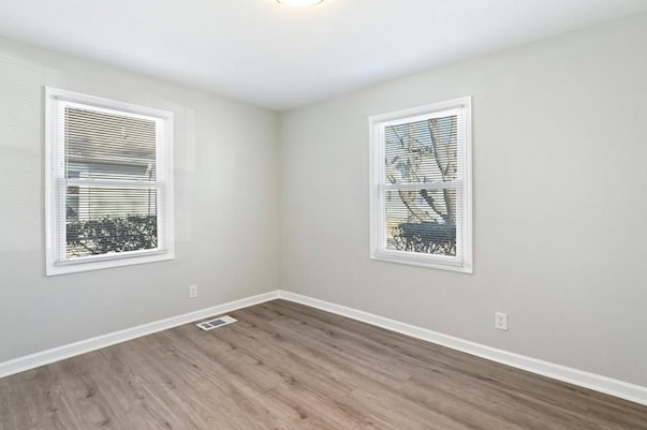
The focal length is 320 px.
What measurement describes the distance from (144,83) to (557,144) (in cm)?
356

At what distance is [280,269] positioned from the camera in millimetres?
4402

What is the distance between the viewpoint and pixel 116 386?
7.22ft

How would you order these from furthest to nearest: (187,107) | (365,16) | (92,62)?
1. (187,107)
2. (92,62)
3. (365,16)

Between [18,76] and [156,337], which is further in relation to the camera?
[156,337]

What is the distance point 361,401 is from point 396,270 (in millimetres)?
1420

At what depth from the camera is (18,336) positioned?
2.40 meters

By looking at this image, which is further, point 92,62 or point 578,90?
point 92,62

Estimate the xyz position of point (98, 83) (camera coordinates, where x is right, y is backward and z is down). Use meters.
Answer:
(-1.97, -2.79, -1.15)

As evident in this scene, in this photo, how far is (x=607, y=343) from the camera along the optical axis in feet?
7.25

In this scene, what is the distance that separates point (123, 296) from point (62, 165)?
125 cm

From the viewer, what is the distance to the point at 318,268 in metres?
3.95

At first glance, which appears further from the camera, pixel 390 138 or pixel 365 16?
pixel 390 138

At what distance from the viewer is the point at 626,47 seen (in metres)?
2.14

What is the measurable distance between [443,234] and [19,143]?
3.53 metres

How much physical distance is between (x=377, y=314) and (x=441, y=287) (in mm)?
778

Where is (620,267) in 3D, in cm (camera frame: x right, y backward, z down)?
(195, -217, 35)

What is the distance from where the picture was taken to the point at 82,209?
2.76 m

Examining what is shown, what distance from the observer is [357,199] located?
3.56 metres

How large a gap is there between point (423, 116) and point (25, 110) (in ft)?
10.8

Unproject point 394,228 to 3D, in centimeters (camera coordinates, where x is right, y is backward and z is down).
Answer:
(72, -334, 14)

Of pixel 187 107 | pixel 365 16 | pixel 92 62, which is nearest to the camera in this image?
pixel 365 16

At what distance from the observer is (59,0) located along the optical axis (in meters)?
1.96
